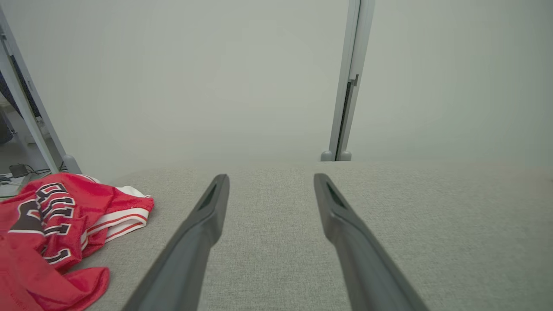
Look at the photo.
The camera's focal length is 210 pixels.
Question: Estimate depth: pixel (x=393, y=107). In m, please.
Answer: approx. 0.712 m

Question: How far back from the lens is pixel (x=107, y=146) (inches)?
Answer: approx. 29.2 in

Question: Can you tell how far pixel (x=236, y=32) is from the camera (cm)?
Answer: approx. 59.2 cm

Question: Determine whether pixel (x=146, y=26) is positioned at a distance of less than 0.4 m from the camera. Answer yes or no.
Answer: no

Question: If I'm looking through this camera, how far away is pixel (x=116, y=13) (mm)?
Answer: approx. 548 mm

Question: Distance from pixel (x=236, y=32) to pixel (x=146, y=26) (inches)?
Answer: approx. 9.9 in

